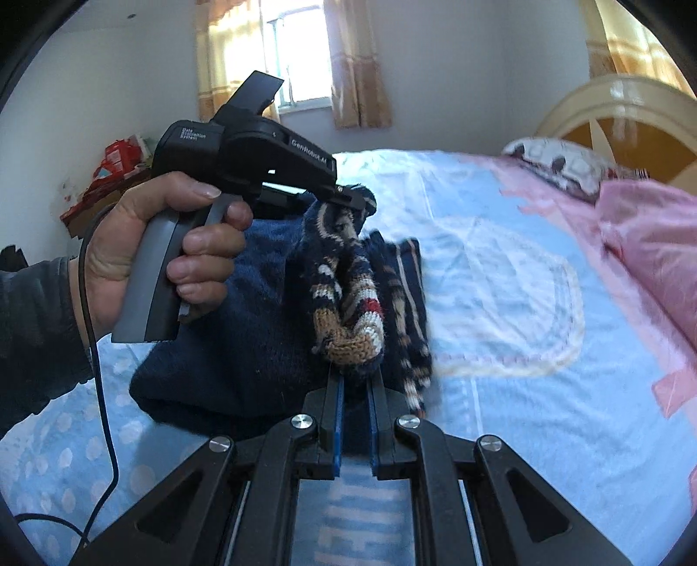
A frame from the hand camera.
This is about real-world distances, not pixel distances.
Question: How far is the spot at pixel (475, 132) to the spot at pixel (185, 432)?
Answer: About 214.5 cm

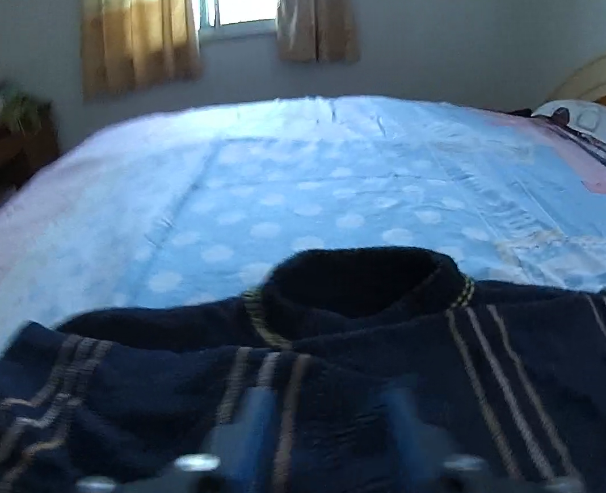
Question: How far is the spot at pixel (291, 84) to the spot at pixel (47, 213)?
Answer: About 154.4 cm

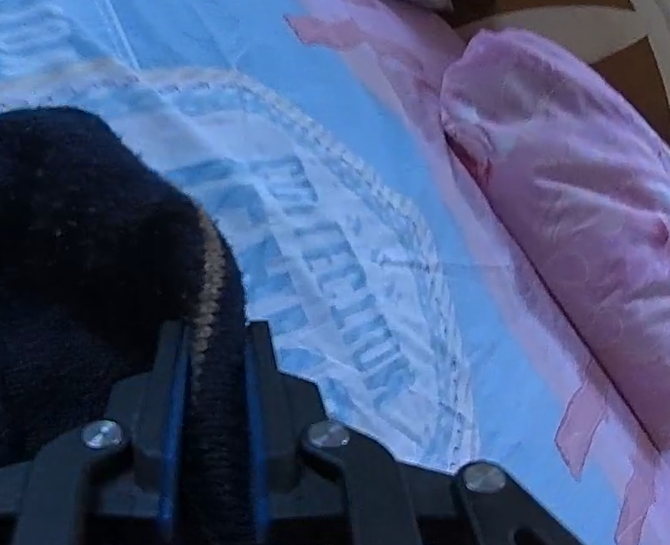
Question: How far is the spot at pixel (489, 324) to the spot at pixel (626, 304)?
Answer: About 18.1 cm

